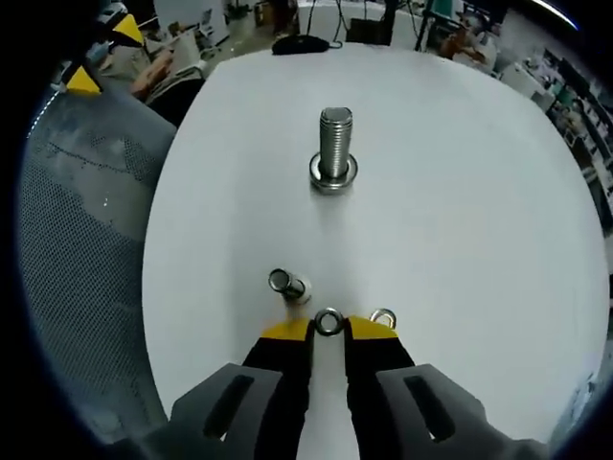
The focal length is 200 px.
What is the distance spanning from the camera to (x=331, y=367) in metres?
0.113

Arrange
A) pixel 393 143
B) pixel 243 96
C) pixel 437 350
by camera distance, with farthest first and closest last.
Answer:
pixel 243 96 → pixel 393 143 → pixel 437 350

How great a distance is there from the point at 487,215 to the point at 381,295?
0.141m

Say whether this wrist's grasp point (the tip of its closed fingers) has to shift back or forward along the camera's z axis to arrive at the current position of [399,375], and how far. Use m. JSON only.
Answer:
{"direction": "back", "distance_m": 0.073}

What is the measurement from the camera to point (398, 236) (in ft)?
0.481

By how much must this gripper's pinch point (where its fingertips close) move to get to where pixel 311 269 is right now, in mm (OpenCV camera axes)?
(-18, -27, 11)

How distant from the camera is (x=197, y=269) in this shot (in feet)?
0.450

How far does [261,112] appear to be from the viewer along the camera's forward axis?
0.666 ft

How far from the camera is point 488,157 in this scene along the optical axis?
183mm

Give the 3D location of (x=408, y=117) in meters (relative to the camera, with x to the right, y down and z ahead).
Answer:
(0.104, -0.134, 0.200)

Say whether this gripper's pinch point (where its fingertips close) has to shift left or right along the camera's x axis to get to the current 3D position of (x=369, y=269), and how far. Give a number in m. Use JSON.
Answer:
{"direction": "right", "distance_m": 0.022}

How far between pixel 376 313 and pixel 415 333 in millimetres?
34

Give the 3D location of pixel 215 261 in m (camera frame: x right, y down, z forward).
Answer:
(-0.082, 0.024, 0.140)

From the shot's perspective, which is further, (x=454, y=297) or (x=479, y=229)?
(x=479, y=229)

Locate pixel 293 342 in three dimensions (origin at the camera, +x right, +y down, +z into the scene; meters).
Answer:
(-0.012, 0.049, 0.077)

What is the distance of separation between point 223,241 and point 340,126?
0.118m

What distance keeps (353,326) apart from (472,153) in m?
0.236

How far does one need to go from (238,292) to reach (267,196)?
79 mm

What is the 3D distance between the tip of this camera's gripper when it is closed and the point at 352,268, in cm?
3.2

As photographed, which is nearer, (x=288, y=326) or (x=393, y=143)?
(x=288, y=326)

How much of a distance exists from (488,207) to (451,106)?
0.583ft

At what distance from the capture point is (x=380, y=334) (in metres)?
0.085

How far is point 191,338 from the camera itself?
116 millimetres

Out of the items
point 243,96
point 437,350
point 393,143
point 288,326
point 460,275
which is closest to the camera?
point 288,326

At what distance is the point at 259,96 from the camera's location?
0.218m

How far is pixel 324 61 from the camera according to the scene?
0.261 metres

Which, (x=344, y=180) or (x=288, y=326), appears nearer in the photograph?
(x=288, y=326)
